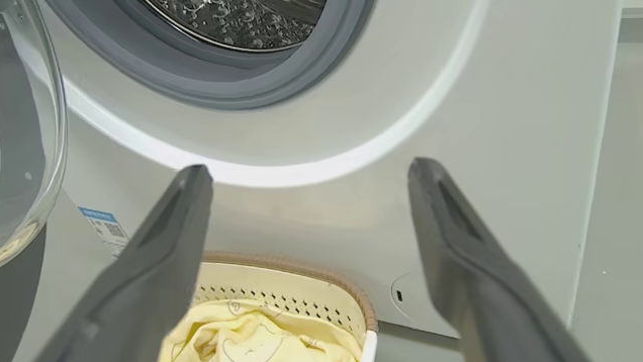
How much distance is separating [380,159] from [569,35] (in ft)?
0.51

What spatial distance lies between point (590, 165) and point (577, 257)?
92 mm

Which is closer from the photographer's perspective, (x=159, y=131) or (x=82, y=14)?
(x=82, y=14)

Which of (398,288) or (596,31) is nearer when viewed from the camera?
(596,31)

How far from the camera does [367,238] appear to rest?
0.45m

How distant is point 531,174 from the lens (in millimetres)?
334

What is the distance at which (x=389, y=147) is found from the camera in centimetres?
36.4

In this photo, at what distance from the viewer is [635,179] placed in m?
0.65

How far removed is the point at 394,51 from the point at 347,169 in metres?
0.11

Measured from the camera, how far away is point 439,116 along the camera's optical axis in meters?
0.33

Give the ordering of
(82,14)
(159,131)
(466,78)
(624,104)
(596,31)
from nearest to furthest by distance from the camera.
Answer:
(596,31) < (466,78) < (82,14) < (159,131) < (624,104)

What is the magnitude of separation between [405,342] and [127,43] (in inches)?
15.91

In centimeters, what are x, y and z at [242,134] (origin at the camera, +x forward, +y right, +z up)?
(44.5, -7.1, 4.1)

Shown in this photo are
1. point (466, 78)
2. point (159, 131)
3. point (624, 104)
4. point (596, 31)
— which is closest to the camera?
point (596, 31)

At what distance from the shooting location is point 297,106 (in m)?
0.40

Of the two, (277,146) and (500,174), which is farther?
(277,146)

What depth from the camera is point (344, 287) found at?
0.45 meters

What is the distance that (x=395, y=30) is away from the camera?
314 millimetres

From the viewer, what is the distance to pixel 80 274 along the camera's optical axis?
71.1 cm

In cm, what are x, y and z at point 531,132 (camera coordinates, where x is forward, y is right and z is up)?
(31.0, 12.8, 3.0)

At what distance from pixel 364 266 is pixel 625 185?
38.6 centimetres

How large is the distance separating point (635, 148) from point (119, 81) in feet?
2.15

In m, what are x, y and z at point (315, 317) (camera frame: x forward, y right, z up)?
(0.508, -0.006, -0.129)
